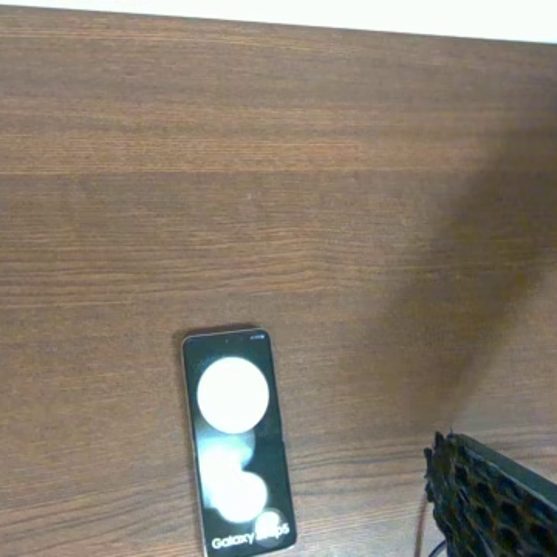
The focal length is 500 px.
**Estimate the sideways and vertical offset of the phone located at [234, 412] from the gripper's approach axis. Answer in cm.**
Right: 2.1 centimetres, then down: 18.7 centimetres.

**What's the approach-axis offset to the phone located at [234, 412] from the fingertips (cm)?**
22.9 centimetres.

